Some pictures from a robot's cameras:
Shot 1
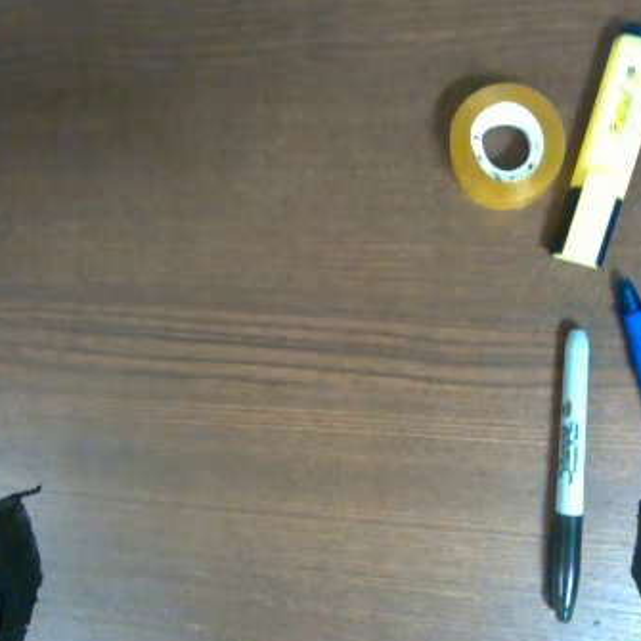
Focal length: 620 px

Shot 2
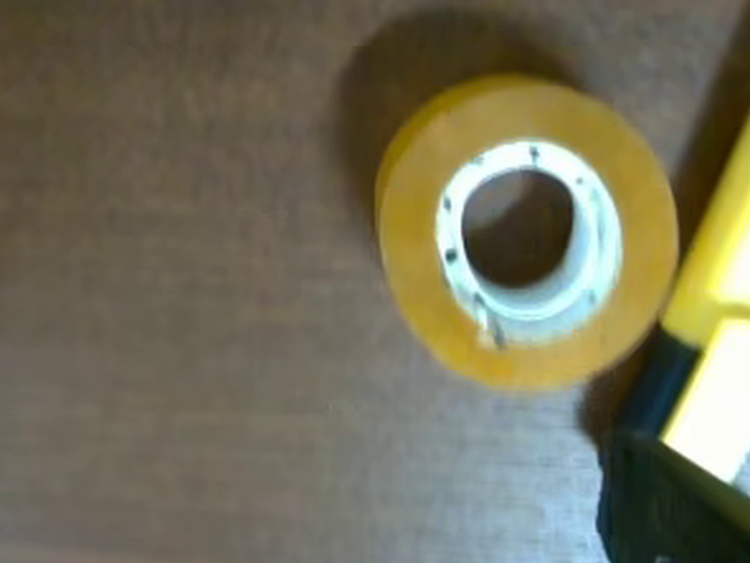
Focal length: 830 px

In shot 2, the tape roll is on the right.
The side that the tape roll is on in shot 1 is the right.
